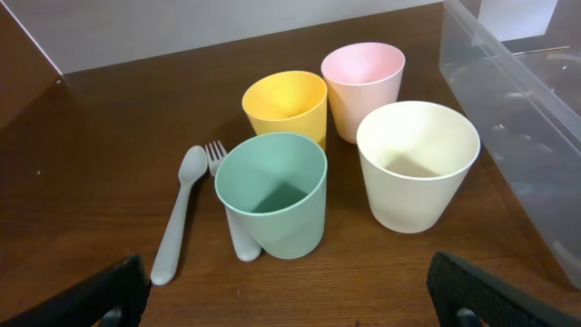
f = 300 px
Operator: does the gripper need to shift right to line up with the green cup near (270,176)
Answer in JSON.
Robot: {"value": false}
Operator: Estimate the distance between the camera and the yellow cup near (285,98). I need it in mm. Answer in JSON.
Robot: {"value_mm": 299}
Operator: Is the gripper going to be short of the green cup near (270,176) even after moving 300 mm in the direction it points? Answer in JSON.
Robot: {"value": false}
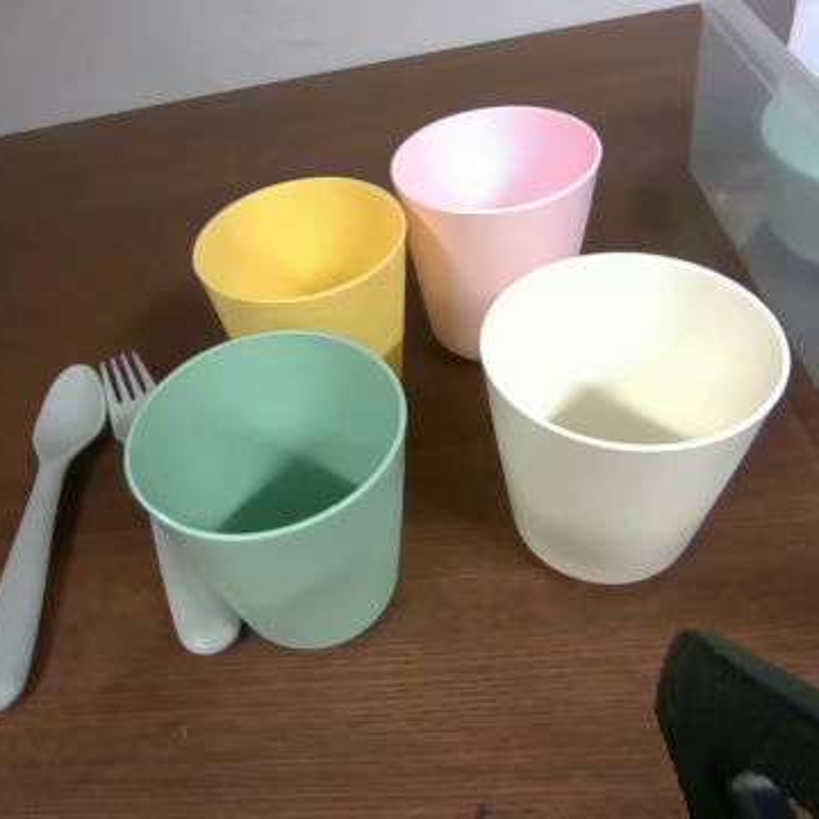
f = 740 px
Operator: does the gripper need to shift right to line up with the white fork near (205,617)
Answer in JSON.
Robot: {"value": false}
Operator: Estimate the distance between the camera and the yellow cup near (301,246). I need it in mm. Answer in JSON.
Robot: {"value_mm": 298}
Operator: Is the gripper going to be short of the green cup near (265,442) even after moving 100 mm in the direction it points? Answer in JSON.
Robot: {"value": true}
